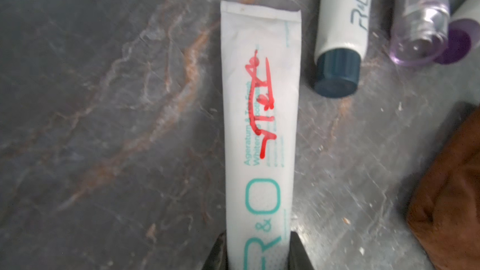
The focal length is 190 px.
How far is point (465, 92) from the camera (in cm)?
18.4
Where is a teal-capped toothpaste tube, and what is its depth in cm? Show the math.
Location: (260, 108)
Edges: (224, 157), (294, 157)
Apparent span = 294 - 224 = 70 px
Real span ≈ 3.3 cm
Distance = focal length * real span / apparent span = 190 * 3.3 / 70 = 9.0 cm
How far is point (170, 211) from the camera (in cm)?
11.0
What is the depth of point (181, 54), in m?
0.116
